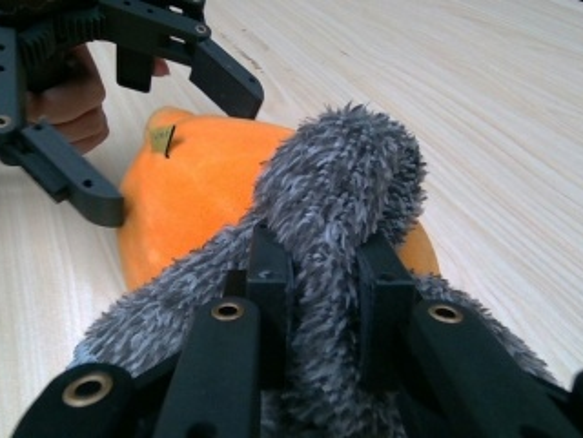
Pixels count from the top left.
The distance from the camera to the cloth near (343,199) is 3 inches.
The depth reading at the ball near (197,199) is 4 inches.
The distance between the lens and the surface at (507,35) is 15 inches.
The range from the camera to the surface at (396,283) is 3 inches.
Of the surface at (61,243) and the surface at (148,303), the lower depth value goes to the surface at (148,303).
